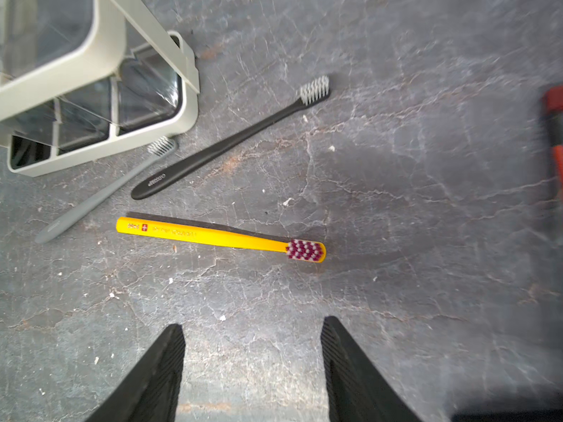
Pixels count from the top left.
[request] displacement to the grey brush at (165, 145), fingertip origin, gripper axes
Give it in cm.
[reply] Left 7.3 cm / up 4.0 cm / forward 14.2 cm
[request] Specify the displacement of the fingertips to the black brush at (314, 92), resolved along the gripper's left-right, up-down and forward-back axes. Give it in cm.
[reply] Right 4.5 cm / up 8.0 cm / forward 12.0 cm
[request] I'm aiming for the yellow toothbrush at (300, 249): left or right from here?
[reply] Right
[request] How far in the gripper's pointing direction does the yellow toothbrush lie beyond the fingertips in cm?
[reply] About 6.5 cm
